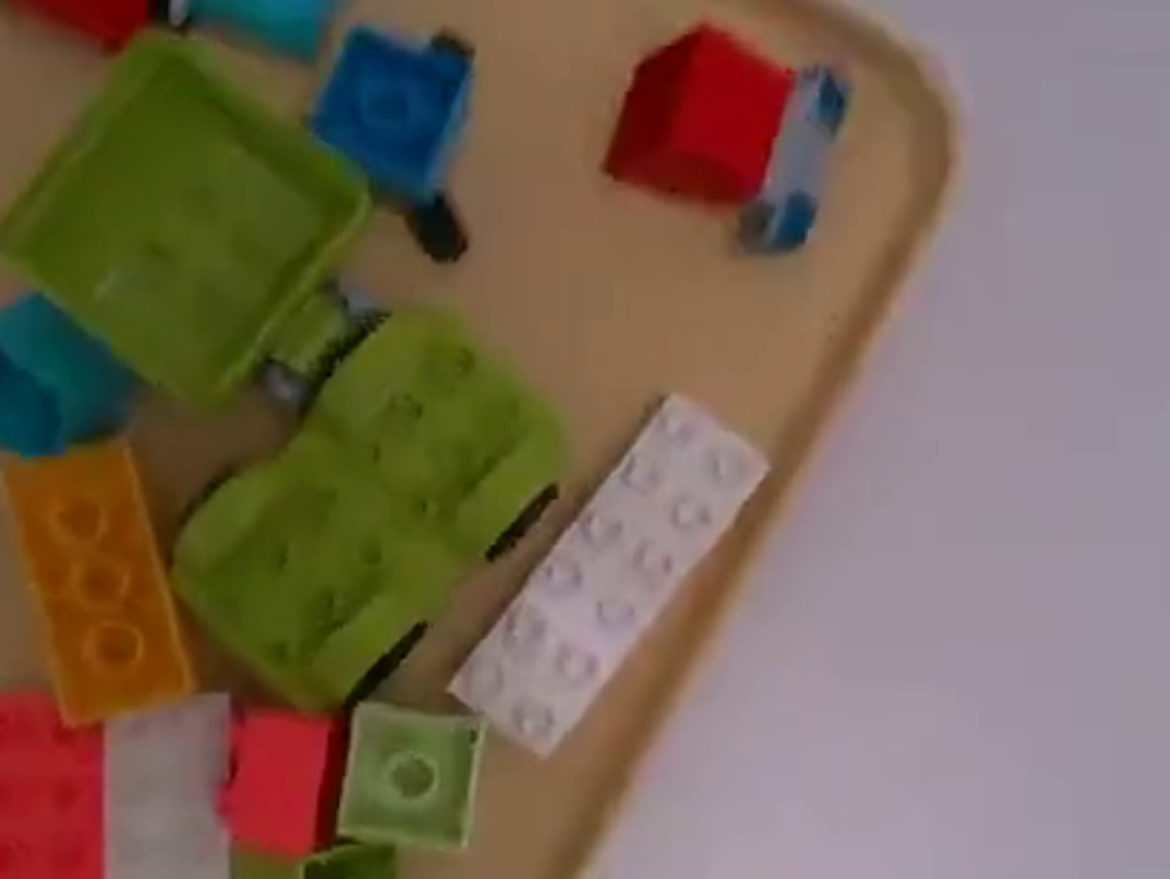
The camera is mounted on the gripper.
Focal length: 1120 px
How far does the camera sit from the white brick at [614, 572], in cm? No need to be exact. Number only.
28

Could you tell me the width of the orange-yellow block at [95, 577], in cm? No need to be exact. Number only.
3

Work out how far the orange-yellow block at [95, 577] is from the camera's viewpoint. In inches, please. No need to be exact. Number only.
11

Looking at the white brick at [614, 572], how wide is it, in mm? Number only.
32

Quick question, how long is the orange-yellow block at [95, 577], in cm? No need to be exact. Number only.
6

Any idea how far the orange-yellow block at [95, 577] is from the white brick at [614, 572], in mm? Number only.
128

